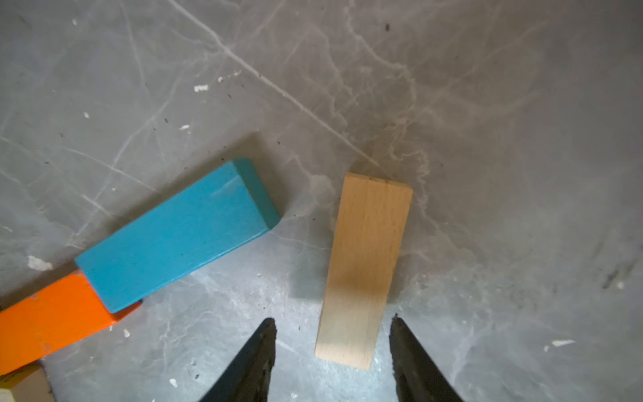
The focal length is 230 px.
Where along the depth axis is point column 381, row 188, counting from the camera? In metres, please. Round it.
0.08 m
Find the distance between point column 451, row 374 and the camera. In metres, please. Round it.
0.11 m
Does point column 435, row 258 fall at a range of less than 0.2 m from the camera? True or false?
true
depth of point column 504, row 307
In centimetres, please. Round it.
10 cm
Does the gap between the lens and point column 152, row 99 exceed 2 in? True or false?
true
